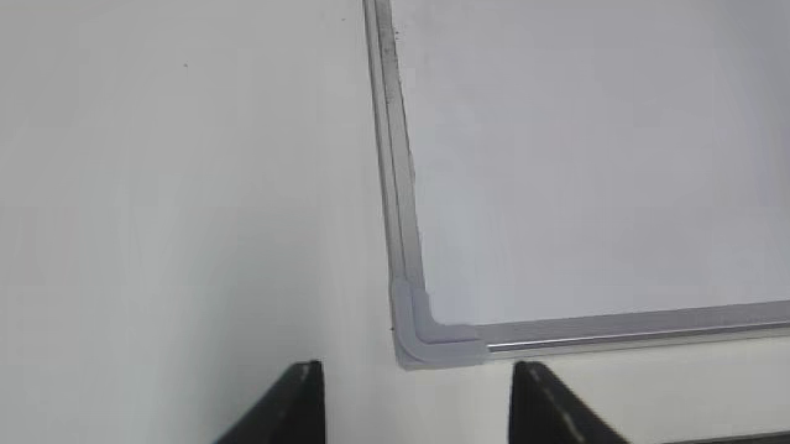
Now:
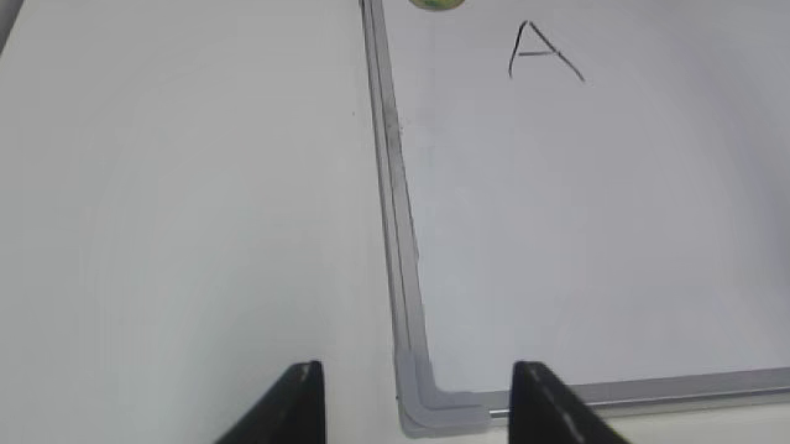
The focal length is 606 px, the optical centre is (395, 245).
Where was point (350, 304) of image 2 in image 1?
[342, 231]
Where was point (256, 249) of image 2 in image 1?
[240, 169]
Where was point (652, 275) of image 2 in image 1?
[660, 202]
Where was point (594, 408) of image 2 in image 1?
[593, 341]
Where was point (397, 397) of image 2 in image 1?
[392, 329]
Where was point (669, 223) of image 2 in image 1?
[681, 145]
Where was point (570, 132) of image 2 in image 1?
[581, 43]
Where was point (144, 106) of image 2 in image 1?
[109, 4]
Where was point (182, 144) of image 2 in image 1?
[154, 48]
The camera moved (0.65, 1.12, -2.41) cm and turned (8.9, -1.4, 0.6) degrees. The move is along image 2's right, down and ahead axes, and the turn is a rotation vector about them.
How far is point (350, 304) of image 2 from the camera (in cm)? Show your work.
Same point in image 1: (342, 231)
Lens distortion: small
With the camera's turn undone = (342, 231) rotated by (-8.9, 1.4, -0.6) degrees = (357, 326)
Parallax in y = 326 − 304 = 22 px
Pixels from centre = 326 − 245 = 81 px
Depth = (focal length × move down − pixels from centre × move ahead) / parallax = (606 × 1.12 − 81 × (-2.41)) / 22 = (678.72 − (-195.21)) / 22 = 873.93 / 22 = 39.7 cm
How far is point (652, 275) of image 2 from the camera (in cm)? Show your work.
Same point in image 1: (660, 202)
Lens distortion: small
With the camera's turn undone = (660, 202) rotated by (-8.9, 1.4, -0.6) degrees = (678, 293)
Parallax in x = 678 − 652 = 26 px
Pixels from centre = 678 − 395 = 283 px
Depth = (focal length × move right − pixels from centre × move ahead) / parallax = (606 × 0.65 − 283 × (-2.41)) / 26 = (393.9 − (-682.03)) / 26 = 1075.93 / 26 = 41.4 cm
